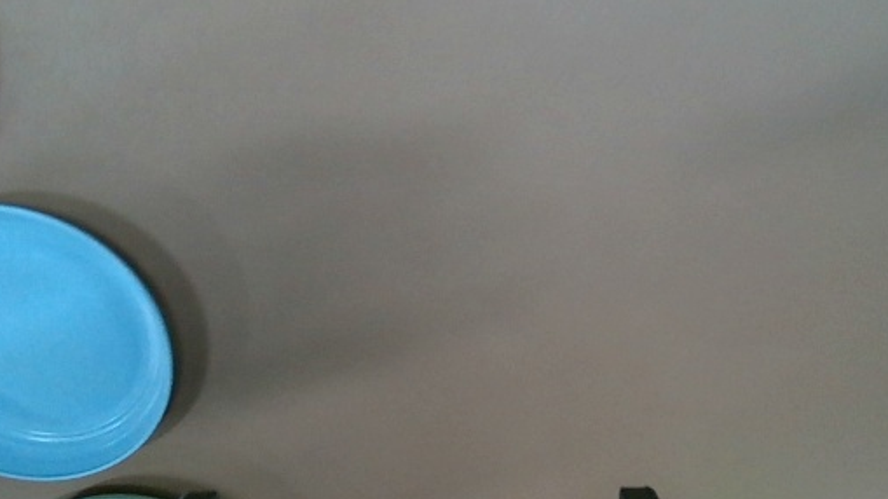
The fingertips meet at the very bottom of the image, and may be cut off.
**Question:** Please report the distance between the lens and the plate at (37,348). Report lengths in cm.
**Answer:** 45.1 centimeters

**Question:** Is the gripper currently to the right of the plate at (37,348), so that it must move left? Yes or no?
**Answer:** yes

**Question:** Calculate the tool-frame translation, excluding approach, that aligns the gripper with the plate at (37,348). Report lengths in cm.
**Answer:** 27.5 centimeters left, 3.9 centimeters down

